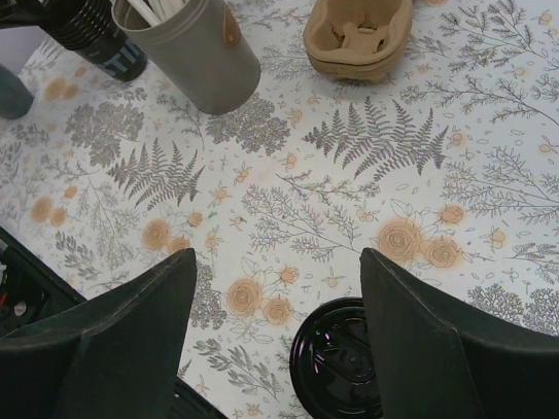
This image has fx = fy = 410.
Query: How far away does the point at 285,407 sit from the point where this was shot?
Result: I'd say 38.6 cm.
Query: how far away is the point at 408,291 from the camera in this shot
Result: It's about 10.0 cm away.
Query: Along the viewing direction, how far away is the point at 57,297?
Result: 52.9 cm or so.
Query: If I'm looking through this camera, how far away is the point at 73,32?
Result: Maybe 50.3 cm.
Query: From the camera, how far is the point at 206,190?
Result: Roughly 49.8 cm from the viewpoint.
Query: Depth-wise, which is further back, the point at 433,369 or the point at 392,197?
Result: Looks like the point at 392,197.
